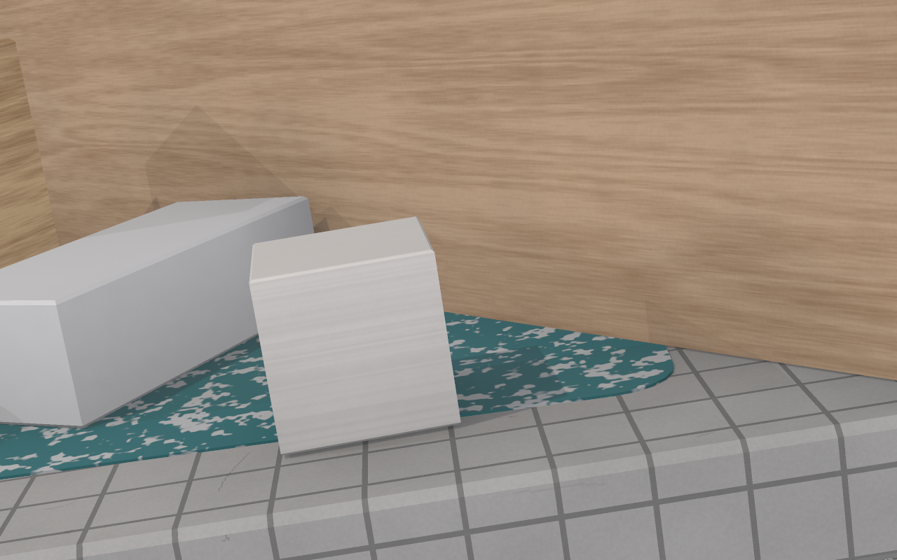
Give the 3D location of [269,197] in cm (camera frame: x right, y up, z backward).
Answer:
(-5.4, 2.5, -45.6)

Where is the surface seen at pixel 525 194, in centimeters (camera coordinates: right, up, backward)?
(1.9, 2.1, -37.1)

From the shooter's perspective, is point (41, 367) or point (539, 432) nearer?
point (539, 432)

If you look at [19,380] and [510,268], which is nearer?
[19,380]

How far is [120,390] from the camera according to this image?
364 mm

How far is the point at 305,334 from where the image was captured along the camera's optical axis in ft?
1.01

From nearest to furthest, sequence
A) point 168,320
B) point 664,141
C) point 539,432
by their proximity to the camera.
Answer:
point 539,432 → point 664,141 → point 168,320

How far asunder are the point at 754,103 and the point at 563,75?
5.4 cm

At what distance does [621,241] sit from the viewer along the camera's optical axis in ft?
1.15

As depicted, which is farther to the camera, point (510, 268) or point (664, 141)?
point (510, 268)

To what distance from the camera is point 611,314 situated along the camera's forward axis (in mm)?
360

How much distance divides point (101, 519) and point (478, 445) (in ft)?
0.25

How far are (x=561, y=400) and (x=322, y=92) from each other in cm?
14.0

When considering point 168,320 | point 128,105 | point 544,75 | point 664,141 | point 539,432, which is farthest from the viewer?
point 128,105

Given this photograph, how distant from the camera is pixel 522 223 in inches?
14.75

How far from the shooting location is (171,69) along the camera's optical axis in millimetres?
478

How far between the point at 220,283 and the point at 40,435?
0.07 m

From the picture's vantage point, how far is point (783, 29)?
301 mm

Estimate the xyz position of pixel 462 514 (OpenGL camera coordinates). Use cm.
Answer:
(0.3, -4.5, -28.6)

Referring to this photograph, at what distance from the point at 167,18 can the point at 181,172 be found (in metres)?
0.05

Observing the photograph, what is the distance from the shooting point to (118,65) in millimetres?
502

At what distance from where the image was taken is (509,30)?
360 mm

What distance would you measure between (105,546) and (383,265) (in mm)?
78
